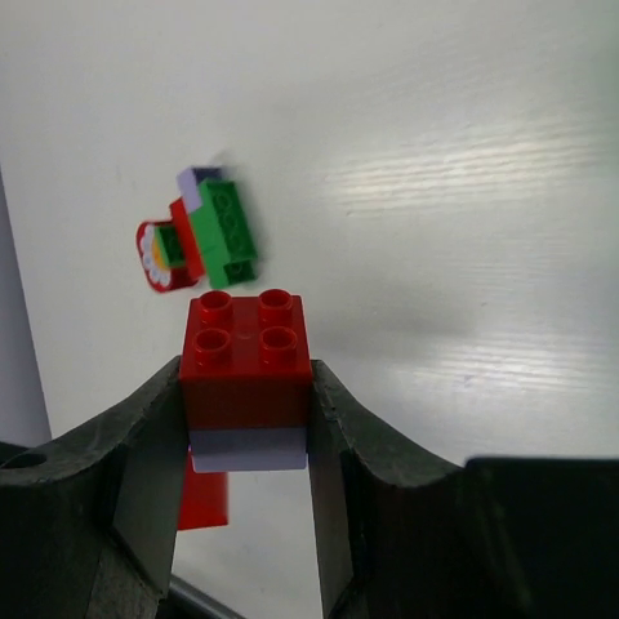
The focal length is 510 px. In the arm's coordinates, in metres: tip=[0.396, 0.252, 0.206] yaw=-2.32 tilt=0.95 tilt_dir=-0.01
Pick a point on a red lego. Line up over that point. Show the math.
Red lego: pixel (245, 364)
Spot straight below the gripper: (487, 287)
Gap right in the picture ≈ 0.014 m, ignoring height (the point only appears left of the landing spot because of the viewpoint)
Gap up in the picture ≈ 0.009 m, ignoring height (the point only appears below the landing spot because of the viewpoint)
Picture right, in the arm's axes = (cos(yaw), sin(yaw)) = (cos(-2.32), sin(-2.32)) = (-0.681, -0.732)
Picture up, in the arm's axes = (-sin(yaw), cos(yaw)) = (0.732, -0.681)
Move = gap right × picture right + gap up × picture up = 0.014 × (-0.681, -0.732) + 0.009 × (0.732, -0.681) = (-0.003, -0.016) m
New position = tip + move = (0.396, 0.252) + (-0.003, -0.016) = (0.393, 0.236) m
Distance to move = √((-0.003)² + (-0.016)²) = 0.016 m
Lined up before the move (within 0.02 m)? 0.016 < 0.02, so yes
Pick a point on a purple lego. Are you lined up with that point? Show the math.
Purple lego: pixel (255, 448)
Spot straight below the gripper: (487, 287)
Gap right in the picture ≈ 0.013 m, ignoring height (the point only appears left of the landing spot because of the viewpoint)
Gap up in the picture ≈ -0.017 m
Picture right, in the arm's axes = (cos(yaw), sin(yaw)) = (cos(-2.32), sin(-2.32)) = (-0.681, -0.732)
Picture up, in the arm's axes = (-sin(yaw), cos(yaw)) = (0.732, -0.681)
Move = gap right × picture right + gap up × picture up = 0.013 × (-0.681, -0.732) + (-0.017) × (0.732, -0.681) = (-0.021, 0.002) m
New position = tip + move = (0.396, 0.252) + (-0.021, 0.002) = (0.375, 0.254) m
Distance to move = √((-0.021)² + 0.002²) = 0.021 m
Lined up (within 0.02 m)? 0.021 ≥ 0.02, so no
